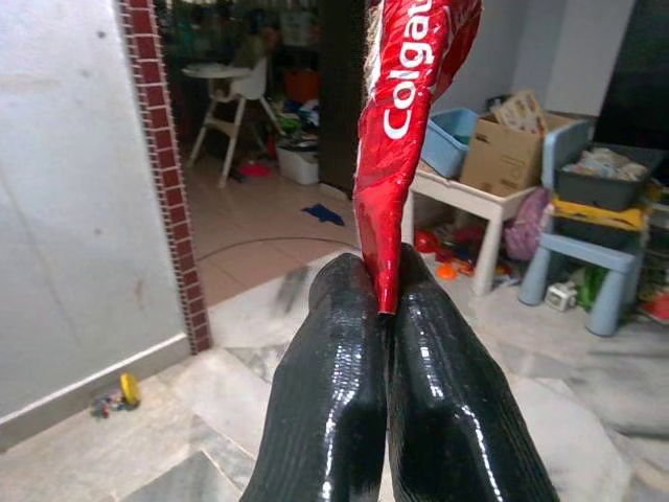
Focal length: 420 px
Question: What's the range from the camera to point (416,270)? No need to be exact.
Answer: 0.08 m

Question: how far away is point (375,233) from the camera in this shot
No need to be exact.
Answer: 0.08 m

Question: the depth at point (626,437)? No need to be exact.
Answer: 1.08 m

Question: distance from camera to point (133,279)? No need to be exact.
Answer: 1.12 m

